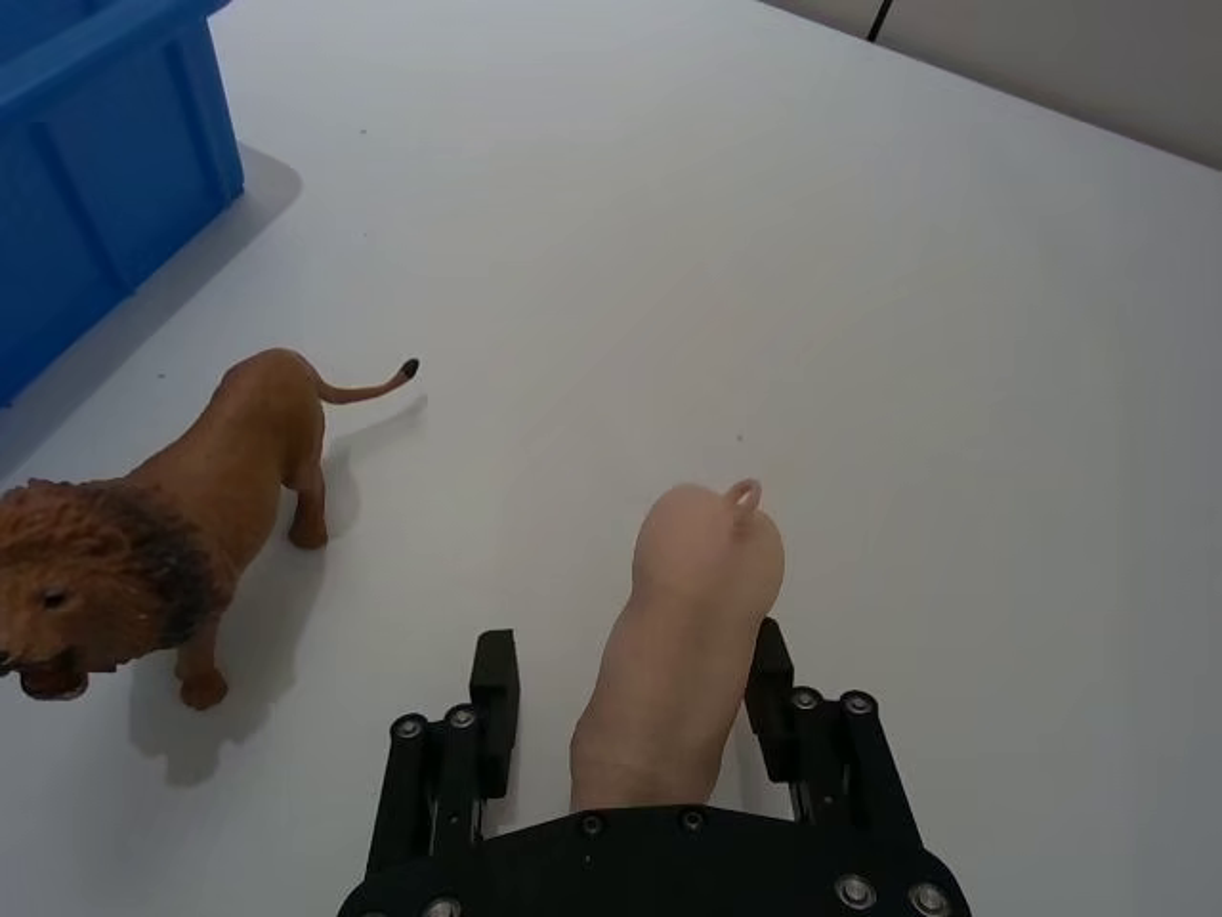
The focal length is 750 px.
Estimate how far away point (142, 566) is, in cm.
12.0
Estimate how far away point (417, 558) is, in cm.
19.6
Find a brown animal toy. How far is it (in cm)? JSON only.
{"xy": [121, 568], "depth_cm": 11.8}
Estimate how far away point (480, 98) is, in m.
0.312
